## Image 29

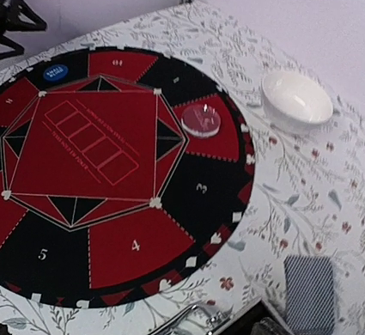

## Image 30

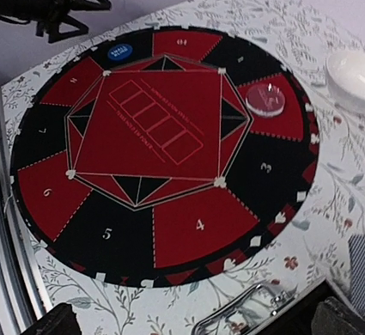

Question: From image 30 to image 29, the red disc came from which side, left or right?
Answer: Right.

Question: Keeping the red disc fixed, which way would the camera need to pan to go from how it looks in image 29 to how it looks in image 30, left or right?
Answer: Left.

